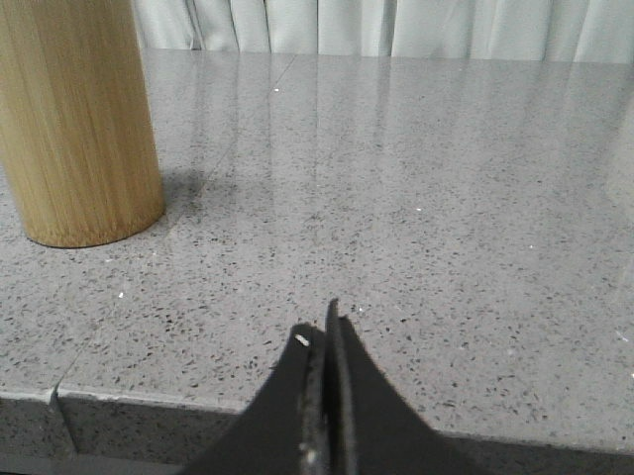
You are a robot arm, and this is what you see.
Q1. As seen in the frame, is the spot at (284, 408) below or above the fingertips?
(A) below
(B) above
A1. A

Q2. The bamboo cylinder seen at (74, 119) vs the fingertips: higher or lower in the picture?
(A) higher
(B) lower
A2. A

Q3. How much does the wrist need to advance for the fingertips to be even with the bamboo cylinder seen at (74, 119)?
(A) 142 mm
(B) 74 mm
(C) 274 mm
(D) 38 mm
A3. A

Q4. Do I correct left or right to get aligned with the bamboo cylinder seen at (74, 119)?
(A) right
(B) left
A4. B

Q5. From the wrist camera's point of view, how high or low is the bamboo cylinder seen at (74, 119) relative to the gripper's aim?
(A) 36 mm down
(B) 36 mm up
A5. B

